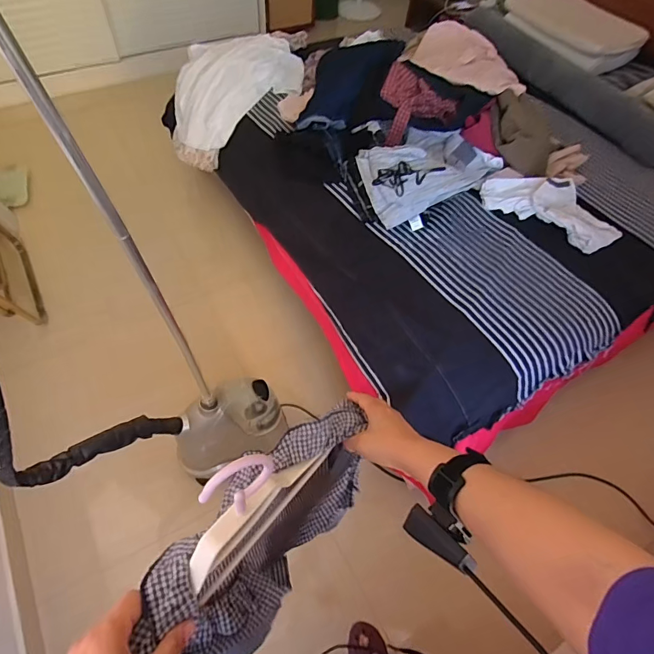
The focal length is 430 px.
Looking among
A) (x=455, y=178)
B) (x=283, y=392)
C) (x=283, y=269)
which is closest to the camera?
(x=455, y=178)

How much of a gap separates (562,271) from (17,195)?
7.549 ft

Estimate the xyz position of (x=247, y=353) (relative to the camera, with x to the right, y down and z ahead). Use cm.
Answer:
(-33.1, 11.0, 177.8)

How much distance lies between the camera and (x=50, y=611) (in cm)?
119.5

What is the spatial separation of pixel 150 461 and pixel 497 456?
5.823 feet

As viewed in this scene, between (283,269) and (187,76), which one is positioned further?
(187,76)

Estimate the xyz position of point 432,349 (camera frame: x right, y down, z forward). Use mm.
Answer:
(277, 58, 1126)

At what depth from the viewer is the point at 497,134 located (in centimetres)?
148.7

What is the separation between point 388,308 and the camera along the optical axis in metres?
1.194

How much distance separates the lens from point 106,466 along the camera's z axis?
2184 mm

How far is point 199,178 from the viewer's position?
2.346 meters

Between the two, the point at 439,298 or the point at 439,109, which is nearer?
the point at 439,298

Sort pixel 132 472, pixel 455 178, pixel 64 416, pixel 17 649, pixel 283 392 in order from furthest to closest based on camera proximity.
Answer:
pixel 132 472
pixel 64 416
pixel 283 392
pixel 455 178
pixel 17 649

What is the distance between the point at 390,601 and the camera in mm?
1234

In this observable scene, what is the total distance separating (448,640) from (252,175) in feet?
5.003

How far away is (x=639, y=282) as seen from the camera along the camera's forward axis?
1.474 metres

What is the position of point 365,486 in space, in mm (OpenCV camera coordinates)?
(119, 491, 1315)

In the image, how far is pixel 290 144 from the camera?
1.533 metres

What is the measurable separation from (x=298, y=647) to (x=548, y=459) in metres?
1.326

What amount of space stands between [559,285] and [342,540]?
0.997m

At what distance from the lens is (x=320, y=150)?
151.7 cm

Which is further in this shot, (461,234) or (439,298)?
(461,234)

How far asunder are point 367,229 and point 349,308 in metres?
0.292
